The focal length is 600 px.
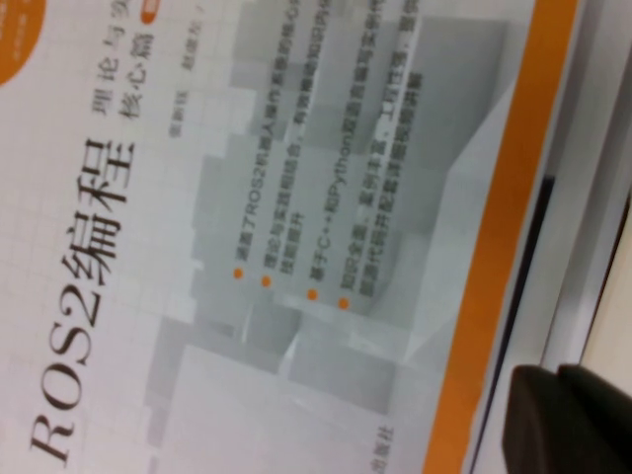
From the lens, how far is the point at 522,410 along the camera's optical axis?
107 millimetres

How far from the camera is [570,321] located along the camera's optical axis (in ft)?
0.502

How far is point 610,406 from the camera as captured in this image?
9.7cm

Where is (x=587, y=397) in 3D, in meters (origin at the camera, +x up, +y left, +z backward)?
(-0.024, -0.045, -0.100)

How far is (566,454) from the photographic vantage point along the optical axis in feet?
0.274

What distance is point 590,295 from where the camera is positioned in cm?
15.2

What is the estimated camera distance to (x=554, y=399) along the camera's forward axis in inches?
3.90

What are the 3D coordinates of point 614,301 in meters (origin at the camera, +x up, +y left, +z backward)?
(-0.017, -0.097, -0.196)

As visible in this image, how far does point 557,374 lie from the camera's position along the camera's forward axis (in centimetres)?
11.0

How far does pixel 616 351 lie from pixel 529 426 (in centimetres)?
11.4

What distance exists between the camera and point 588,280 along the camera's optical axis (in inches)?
5.95

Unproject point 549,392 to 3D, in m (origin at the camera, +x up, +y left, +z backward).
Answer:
(-0.024, -0.040, -0.102)

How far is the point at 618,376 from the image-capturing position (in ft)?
0.645
